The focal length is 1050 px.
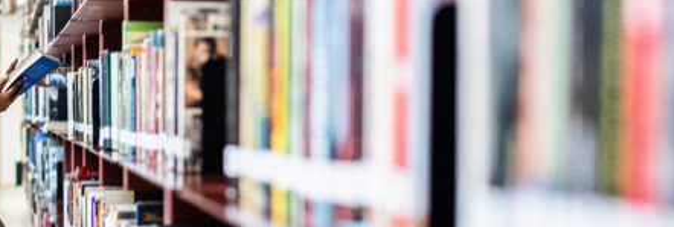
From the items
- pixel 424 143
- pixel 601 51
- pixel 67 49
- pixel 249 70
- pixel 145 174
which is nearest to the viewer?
pixel 601 51

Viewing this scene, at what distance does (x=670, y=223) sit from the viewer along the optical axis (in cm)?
54

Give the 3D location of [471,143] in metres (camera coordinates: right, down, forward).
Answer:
(0.09, 0.02, 0.69)

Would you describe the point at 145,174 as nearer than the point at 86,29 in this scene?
Yes

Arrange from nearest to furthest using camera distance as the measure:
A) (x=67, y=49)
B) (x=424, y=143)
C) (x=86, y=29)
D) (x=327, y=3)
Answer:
(x=424, y=143) → (x=327, y=3) → (x=86, y=29) → (x=67, y=49)

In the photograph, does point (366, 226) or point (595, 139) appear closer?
point (595, 139)

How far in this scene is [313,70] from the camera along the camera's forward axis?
99 cm

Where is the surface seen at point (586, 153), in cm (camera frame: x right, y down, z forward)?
(14, 2, 61)

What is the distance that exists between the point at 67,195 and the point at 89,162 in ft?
1.43

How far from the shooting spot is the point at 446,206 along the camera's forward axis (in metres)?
0.83

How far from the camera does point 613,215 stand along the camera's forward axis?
582mm

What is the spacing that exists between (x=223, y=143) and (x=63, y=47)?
12.9 ft

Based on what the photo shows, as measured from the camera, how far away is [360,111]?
88 cm

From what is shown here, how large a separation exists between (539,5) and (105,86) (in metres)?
2.19

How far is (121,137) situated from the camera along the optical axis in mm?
2401

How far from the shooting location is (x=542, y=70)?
2.11ft

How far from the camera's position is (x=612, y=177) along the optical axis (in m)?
0.59

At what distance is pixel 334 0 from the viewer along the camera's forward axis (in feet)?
3.10

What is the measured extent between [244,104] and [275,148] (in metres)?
0.14

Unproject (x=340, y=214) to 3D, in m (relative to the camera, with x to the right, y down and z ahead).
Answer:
(0.00, 0.09, 0.90)

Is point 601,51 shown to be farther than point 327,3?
No

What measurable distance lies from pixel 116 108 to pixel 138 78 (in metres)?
0.36

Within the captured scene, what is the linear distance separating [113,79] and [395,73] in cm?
186
